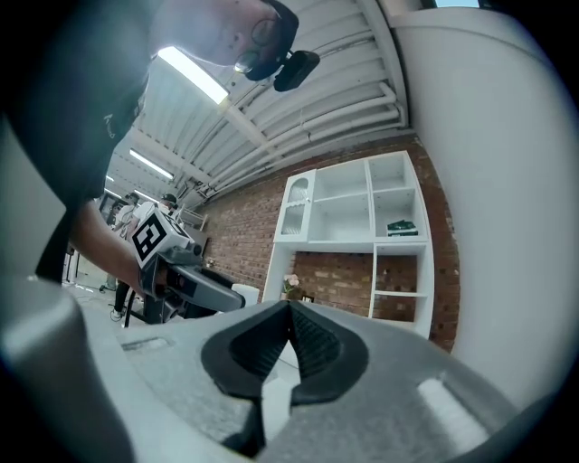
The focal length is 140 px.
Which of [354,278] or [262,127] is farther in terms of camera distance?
[262,127]

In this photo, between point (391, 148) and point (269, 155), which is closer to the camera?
point (391, 148)

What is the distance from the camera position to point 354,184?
1197 mm

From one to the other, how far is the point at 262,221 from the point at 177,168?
11.009 feet

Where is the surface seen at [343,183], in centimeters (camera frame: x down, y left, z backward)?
(-45.8, -51.4, -123.1)

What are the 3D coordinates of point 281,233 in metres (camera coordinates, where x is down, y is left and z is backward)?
(0.027, 0.067, -1.120)

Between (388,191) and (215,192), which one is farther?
(215,192)

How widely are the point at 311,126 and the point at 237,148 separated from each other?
164.0 cm

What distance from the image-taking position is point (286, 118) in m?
1.696

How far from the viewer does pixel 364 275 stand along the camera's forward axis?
37.20 inches

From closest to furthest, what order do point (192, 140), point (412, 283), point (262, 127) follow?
point (412, 283) → point (262, 127) → point (192, 140)

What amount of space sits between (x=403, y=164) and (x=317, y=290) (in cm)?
124.5

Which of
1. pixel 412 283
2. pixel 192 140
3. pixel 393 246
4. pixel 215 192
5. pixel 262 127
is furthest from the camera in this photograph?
pixel 215 192

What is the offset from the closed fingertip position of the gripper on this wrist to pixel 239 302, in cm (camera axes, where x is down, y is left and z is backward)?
(4.0, 5.8, -5.2)

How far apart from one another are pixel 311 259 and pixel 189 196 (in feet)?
14.304

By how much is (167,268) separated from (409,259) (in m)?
1.220

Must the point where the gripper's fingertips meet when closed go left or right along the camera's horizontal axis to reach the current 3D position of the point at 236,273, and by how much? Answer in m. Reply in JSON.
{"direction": "left", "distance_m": 0.742}

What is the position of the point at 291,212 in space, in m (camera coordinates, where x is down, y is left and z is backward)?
(-0.157, -0.015, -1.151)

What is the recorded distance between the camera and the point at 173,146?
2.294 m

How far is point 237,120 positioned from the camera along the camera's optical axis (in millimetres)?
1588

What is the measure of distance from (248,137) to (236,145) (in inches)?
20.85

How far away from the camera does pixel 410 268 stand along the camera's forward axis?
0.769 metres

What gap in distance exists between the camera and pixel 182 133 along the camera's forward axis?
1971mm

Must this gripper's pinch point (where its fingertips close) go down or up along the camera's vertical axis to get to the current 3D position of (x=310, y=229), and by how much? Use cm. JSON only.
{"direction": "up", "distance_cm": 6.3}

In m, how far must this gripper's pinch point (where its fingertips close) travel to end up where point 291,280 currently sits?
1.073

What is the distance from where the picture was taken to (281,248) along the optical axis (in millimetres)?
1202

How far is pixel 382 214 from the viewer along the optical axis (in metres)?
0.949
